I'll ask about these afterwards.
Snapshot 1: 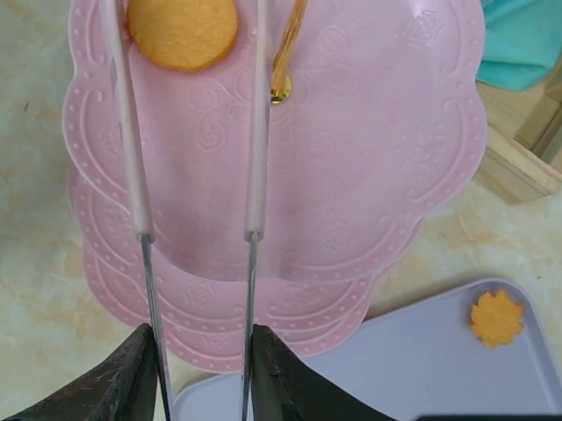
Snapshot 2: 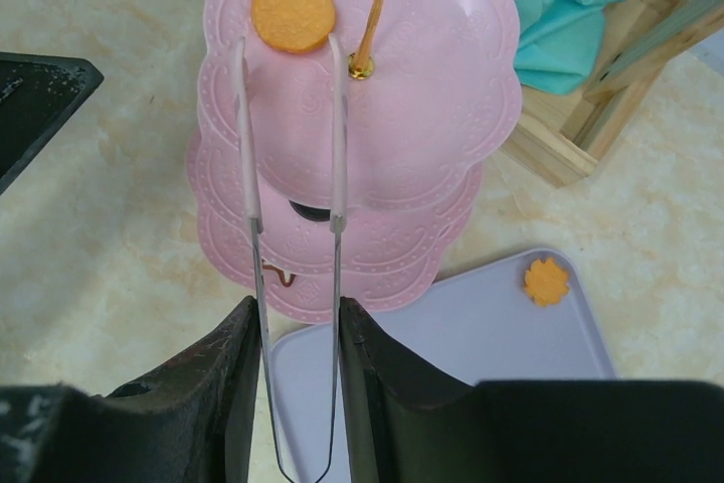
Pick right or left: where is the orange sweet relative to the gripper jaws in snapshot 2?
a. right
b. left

a

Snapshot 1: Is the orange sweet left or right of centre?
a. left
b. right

a

